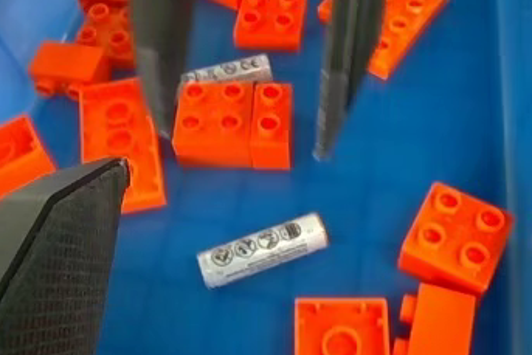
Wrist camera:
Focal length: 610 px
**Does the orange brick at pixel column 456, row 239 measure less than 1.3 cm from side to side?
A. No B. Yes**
A.

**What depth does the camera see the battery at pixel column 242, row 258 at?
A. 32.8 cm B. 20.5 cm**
B.

